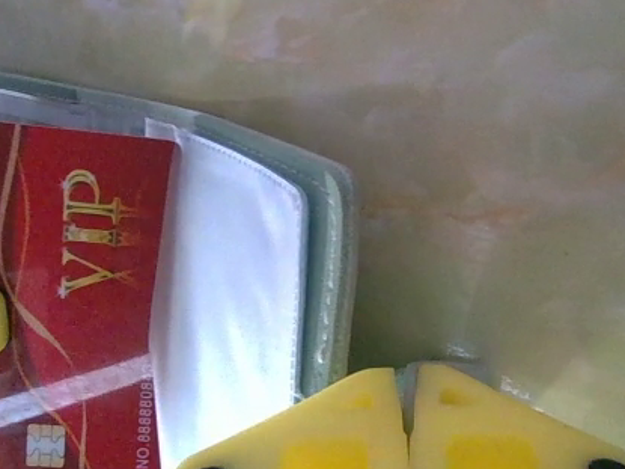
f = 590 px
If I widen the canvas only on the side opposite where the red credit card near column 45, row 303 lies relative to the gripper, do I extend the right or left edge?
Right
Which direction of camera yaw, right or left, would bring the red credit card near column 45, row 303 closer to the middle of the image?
Left
